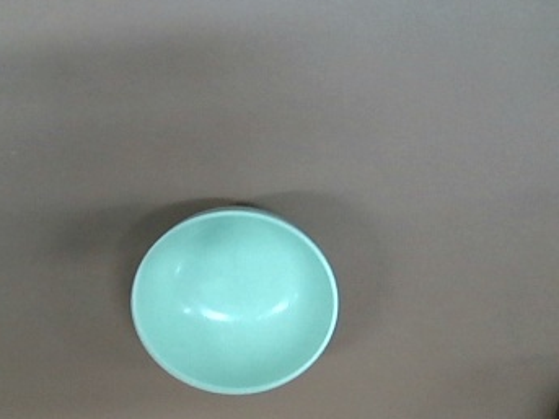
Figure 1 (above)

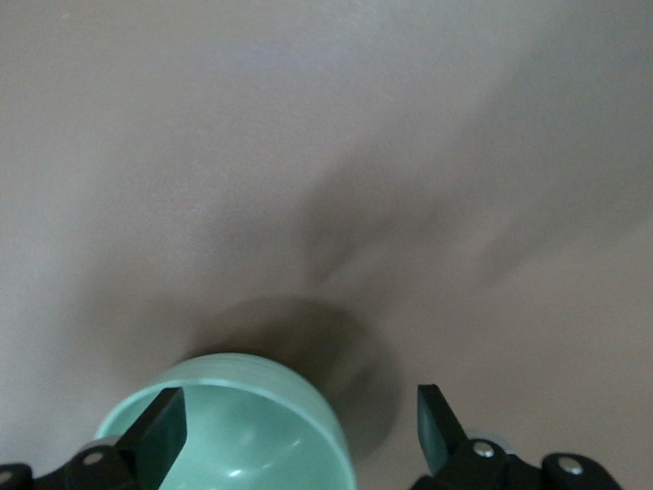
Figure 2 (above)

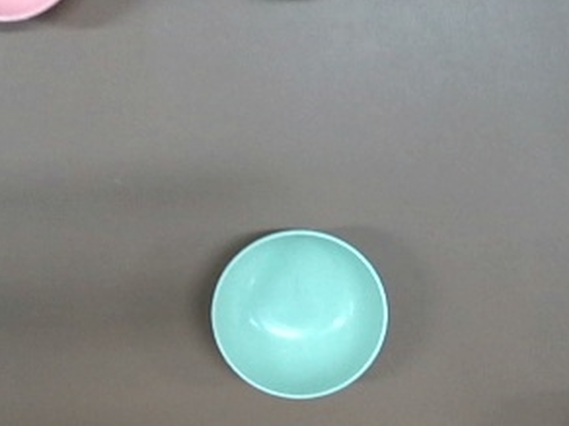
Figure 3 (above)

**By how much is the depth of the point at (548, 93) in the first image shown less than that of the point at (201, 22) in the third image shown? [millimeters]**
170 millimetres

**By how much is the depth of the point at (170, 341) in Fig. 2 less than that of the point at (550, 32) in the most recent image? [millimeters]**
353 millimetres

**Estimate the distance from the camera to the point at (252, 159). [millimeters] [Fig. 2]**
194 millimetres

